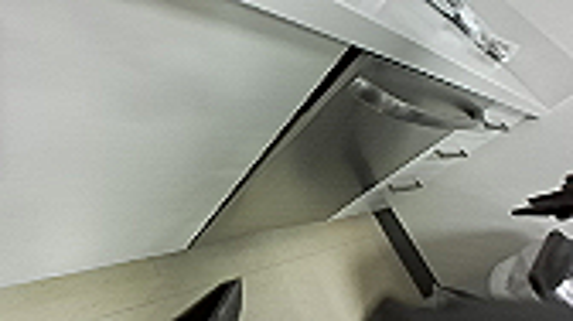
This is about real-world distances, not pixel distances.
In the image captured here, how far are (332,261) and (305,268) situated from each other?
0.538 feet

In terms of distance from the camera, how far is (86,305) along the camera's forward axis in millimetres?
790

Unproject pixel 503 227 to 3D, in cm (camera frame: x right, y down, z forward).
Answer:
(90.8, 27.9, 129.7)

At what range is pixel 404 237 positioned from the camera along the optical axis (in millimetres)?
1605

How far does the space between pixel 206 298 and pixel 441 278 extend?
166.0cm

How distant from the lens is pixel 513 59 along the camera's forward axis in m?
1.26

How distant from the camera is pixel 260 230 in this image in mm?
1039

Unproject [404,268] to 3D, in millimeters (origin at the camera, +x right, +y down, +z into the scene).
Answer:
(602, 551, 1584)

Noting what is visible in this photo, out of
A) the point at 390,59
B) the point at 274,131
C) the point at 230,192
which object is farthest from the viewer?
the point at 230,192

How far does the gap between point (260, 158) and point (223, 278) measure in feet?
1.84

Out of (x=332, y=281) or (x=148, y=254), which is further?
(x=332, y=281)

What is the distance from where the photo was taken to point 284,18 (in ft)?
1.16

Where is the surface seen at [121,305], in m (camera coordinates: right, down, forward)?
(-0.442, 0.388, 0.827)

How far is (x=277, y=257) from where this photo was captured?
1185mm

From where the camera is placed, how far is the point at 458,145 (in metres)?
1.16

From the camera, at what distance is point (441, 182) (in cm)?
146.4

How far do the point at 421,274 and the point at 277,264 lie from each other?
0.82 m

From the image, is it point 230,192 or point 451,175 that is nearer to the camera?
point 230,192

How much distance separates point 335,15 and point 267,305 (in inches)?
38.00

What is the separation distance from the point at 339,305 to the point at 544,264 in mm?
680

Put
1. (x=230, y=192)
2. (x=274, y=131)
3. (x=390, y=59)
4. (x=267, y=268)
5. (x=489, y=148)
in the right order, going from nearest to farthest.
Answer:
1. (x=390, y=59)
2. (x=274, y=131)
3. (x=230, y=192)
4. (x=267, y=268)
5. (x=489, y=148)

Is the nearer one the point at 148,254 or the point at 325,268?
the point at 148,254

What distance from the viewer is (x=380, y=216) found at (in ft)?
5.58
